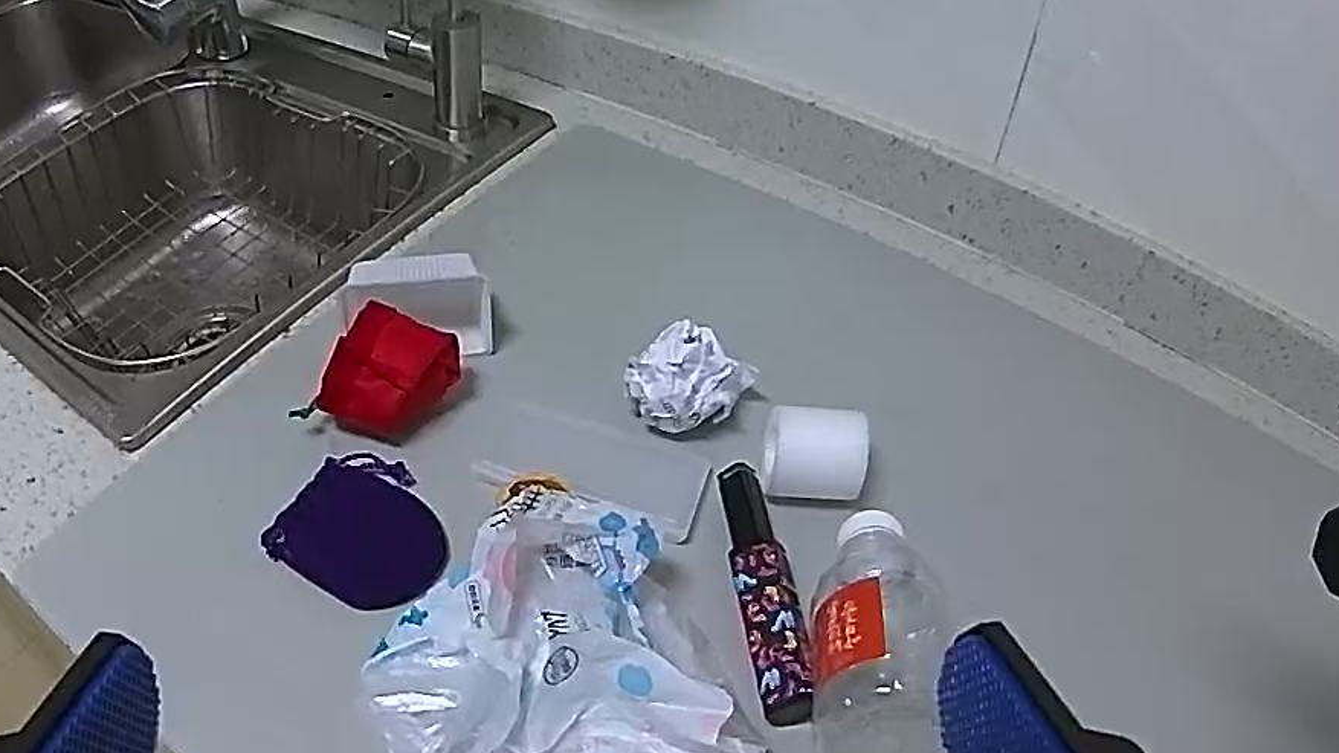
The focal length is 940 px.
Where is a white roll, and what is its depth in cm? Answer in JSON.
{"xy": [817, 452], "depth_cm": 42.3}
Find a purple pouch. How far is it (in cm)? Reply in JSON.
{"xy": [359, 535], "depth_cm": 42.0}
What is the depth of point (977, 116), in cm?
54.6
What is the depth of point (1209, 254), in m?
0.489
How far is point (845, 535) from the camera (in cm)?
40.7
